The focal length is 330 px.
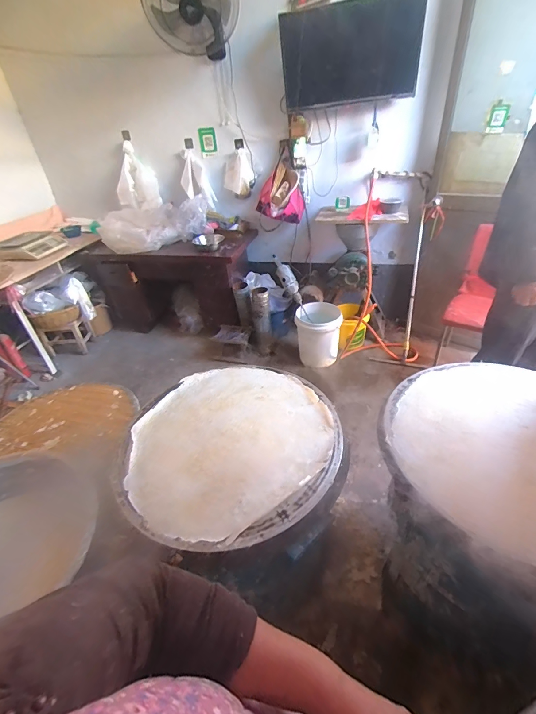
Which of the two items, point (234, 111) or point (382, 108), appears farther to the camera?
point (234, 111)

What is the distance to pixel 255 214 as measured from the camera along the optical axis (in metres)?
2.614

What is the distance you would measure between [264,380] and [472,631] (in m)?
1.039

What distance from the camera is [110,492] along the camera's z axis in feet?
2.789

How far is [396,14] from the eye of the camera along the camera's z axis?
64.51 inches

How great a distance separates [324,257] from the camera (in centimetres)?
266.1

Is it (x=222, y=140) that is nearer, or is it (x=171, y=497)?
(x=171, y=497)

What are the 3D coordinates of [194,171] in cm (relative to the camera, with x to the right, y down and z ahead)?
(-56.0, -141.1, 251.2)

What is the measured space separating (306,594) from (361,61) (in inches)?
102.67

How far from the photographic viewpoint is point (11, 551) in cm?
104.6

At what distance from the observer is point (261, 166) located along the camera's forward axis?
2418 mm

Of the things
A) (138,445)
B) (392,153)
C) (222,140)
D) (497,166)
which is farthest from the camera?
(222,140)

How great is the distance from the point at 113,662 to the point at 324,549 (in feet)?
3.754

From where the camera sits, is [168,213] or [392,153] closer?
[392,153]

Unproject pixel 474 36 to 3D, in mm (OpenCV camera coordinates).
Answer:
(1035, -1608, 1628)

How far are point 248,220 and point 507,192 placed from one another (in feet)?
5.762

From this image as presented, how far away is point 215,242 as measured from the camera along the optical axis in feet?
7.530

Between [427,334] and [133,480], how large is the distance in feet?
7.685

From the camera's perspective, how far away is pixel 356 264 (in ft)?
7.312

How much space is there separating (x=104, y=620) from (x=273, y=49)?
2649 mm

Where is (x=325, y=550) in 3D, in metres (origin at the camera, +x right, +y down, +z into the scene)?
(0.212, 0.708, 1.217)

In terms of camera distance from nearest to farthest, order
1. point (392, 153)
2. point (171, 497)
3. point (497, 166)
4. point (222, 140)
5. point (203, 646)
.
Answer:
point (203, 646), point (171, 497), point (497, 166), point (392, 153), point (222, 140)

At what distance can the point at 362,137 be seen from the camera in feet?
6.964
